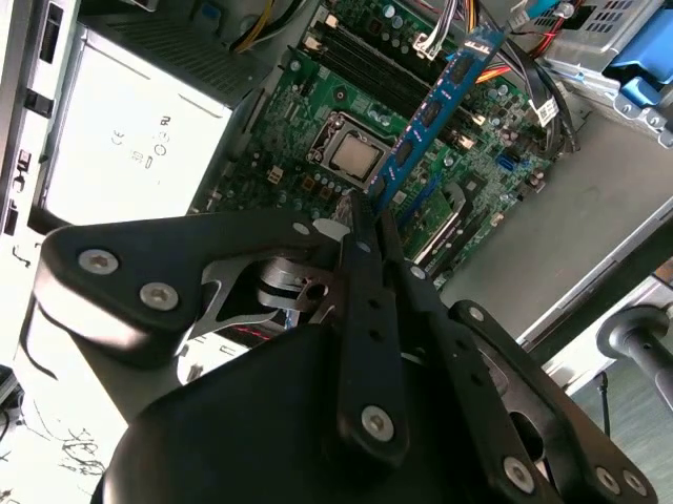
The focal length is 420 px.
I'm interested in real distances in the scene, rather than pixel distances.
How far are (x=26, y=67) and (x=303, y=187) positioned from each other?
223 mm

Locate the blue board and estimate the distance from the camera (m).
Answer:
[436, 110], 0.153 m

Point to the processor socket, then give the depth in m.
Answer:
(352,155), 0.370 m

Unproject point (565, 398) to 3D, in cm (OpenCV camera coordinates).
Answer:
(5.6, 3.7, 10.1)

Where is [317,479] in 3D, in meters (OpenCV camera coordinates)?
(-0.003, 0.034, 0.061)

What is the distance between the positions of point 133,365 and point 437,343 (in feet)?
0.203

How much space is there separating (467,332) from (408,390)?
2.6 cm

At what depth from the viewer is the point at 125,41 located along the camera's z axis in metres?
0.209

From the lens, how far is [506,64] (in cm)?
28.9

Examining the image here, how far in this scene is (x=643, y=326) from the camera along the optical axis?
1.588ft

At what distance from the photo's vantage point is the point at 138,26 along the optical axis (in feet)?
0.794

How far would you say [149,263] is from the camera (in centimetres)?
8.1

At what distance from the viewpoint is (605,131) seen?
0.336m

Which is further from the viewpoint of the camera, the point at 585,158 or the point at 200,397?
the point at 585,158

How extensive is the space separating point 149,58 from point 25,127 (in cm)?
7.5

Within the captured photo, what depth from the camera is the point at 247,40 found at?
1.023 ft

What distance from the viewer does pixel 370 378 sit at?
74 millimetres

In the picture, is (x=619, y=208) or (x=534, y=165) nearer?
(x=619, y=208)

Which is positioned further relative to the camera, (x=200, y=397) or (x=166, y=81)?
(x=166, y=81)
